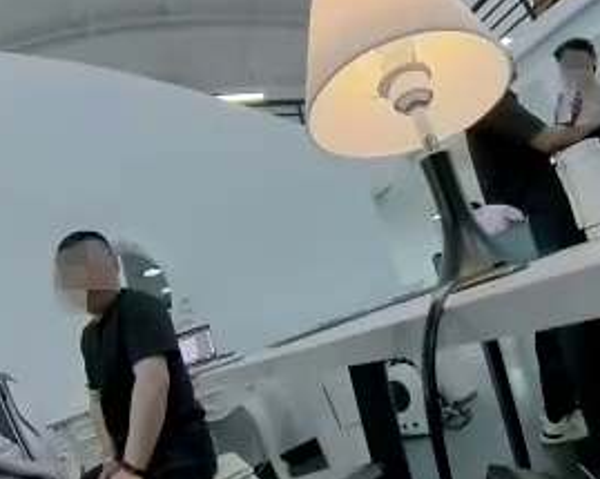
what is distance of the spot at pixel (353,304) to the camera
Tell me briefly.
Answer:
Close to 2.26 meters.
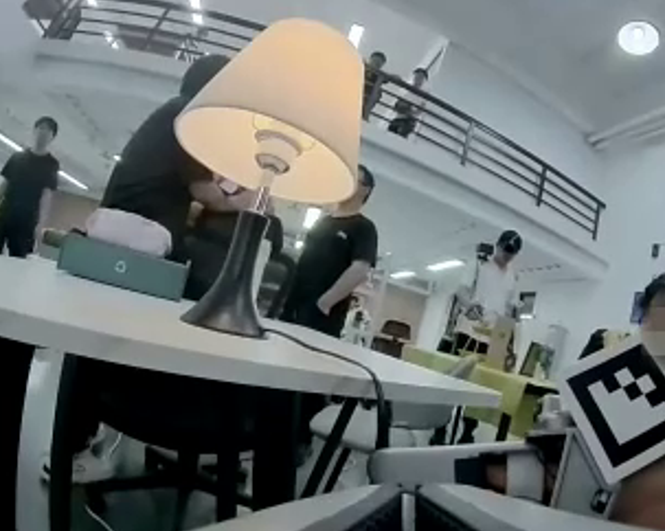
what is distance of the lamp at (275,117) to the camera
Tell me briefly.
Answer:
Close to 0.30 meters.
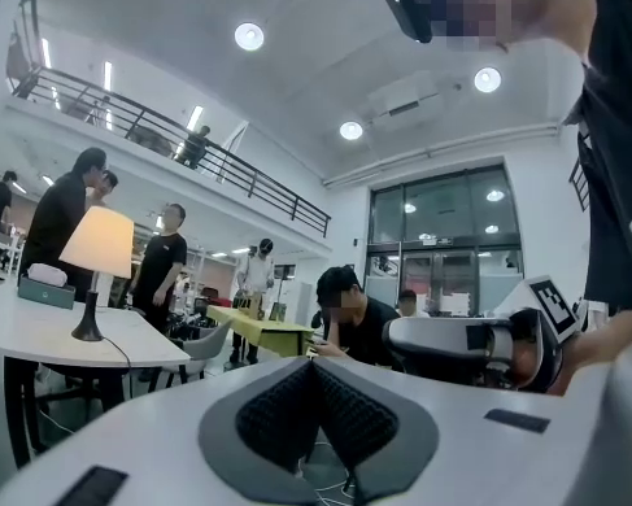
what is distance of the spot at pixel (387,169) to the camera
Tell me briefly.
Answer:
Close to 4.79 meters.
